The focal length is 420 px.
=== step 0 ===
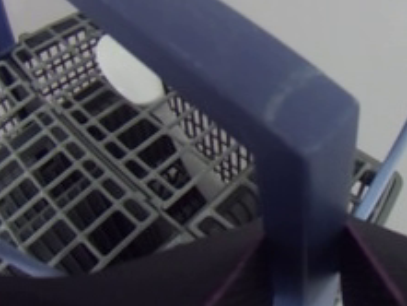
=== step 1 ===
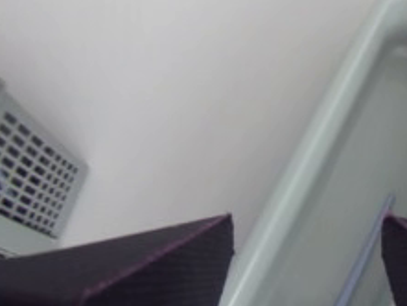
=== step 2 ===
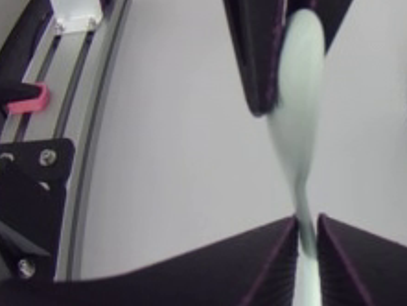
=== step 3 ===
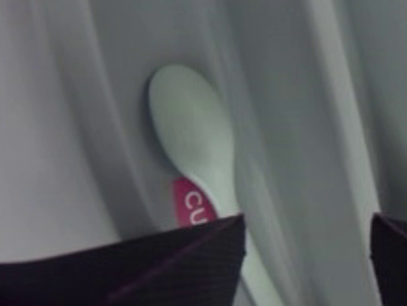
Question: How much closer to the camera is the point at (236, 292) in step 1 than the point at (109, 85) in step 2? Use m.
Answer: 0.212 m

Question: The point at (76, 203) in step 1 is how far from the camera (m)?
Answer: 0.310 m

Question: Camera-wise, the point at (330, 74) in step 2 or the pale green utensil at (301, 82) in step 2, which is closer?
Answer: the pale green utensil at (301, 82) in step 2

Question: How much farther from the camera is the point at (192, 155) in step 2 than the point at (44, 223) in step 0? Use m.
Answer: 0.201 m

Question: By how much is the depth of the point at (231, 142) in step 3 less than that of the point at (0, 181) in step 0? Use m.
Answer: 0.043 m

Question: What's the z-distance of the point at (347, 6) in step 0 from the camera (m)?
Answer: 0.456 m

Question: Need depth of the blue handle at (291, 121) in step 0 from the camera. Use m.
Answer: 0.059 m

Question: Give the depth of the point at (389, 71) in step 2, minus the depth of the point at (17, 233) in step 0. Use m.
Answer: 0.239 m

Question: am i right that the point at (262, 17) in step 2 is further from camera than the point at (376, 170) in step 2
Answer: no

